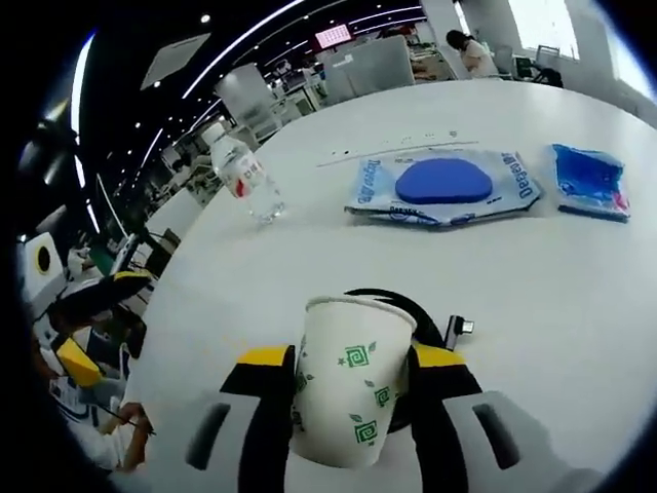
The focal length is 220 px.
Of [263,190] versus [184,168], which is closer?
[263,190]

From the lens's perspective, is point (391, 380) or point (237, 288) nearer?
point (391, 380)

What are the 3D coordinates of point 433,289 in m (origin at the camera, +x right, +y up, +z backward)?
(0.072, -0.033, -0.170)

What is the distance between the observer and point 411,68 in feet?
2.175

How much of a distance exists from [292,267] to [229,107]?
225.01 inches

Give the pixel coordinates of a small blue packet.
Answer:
[590,183]

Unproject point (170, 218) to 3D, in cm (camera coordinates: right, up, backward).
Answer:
(-168.6, 30.1, -154.9)

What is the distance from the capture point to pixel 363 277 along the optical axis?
20.5 centimetres

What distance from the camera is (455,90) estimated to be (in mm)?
487

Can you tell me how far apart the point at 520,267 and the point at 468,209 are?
80mm

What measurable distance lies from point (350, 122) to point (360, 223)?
0.429 m

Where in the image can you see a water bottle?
[244,183]

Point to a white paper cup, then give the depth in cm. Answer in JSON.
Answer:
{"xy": [354, 385], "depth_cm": 8.5}

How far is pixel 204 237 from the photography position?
0.440m

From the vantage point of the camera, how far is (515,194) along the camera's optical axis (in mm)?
172

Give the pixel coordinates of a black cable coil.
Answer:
[419,311]

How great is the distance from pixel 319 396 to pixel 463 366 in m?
0.066

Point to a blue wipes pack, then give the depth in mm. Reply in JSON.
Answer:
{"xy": [441, 186], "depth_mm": 219}

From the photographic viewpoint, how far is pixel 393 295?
158 mm

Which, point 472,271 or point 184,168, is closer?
point 472,271

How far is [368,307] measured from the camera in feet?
0.334

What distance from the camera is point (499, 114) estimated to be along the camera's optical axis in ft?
1.032
